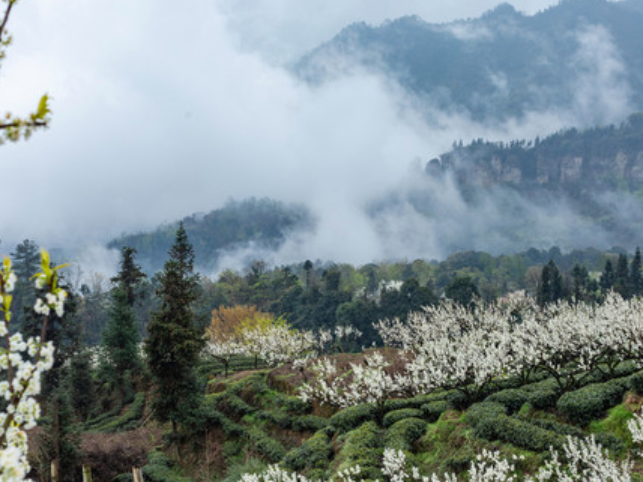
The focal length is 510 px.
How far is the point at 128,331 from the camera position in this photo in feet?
130

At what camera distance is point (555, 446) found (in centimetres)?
1421

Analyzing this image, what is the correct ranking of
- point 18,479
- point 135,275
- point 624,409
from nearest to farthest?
point 18,479, point 624,409, point 135,275

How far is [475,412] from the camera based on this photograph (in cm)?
1754

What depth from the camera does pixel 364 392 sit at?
22977mm

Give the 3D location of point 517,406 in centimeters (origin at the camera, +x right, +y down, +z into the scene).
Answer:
(725, 611, 1853)

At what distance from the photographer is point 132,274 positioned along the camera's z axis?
45.3 meters

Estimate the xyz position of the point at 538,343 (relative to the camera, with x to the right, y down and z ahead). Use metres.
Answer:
(10.91, 5.14, 25.24)

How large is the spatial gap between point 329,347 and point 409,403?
3636 cm

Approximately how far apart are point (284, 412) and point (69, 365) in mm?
25017

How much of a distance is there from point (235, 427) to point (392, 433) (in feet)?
38.2

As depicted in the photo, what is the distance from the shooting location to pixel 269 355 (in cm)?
4010

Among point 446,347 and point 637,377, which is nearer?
point 637,377

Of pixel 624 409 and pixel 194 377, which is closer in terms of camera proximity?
pixel 624 409

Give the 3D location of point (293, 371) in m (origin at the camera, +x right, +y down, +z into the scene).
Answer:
(-1.78, 8.48, 32.82)

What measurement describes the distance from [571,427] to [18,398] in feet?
52.9

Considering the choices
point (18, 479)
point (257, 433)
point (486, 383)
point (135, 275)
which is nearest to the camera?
point (18, 479)

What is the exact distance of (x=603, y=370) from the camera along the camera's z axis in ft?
66.2

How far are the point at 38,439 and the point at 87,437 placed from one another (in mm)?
6614

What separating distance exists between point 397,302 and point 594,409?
39.1 metres

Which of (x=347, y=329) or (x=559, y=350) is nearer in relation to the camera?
(x=559, y=350)

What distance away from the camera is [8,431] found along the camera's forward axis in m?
2.52

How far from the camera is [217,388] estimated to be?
34757 mm
